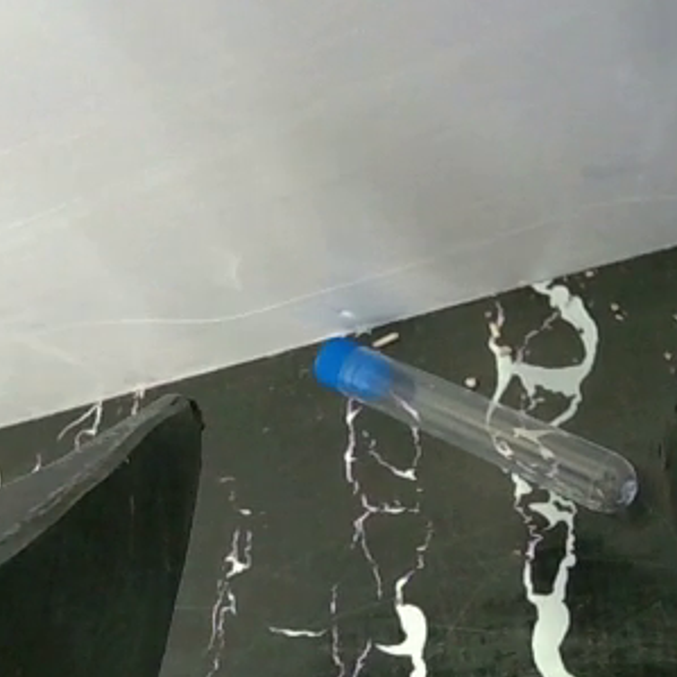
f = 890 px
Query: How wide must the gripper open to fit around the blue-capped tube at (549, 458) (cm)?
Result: 1.2cm
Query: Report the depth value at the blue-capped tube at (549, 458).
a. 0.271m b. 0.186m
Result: b
